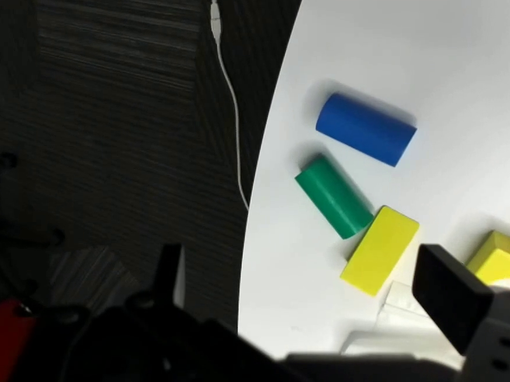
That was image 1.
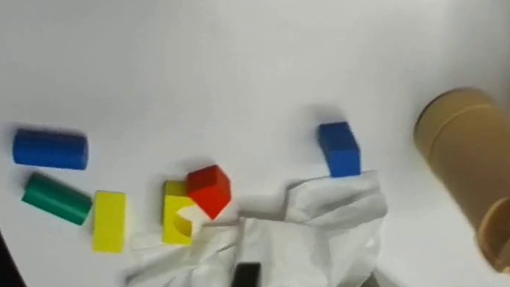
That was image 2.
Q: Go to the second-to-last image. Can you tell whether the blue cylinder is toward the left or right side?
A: right
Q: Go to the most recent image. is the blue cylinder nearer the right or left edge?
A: left
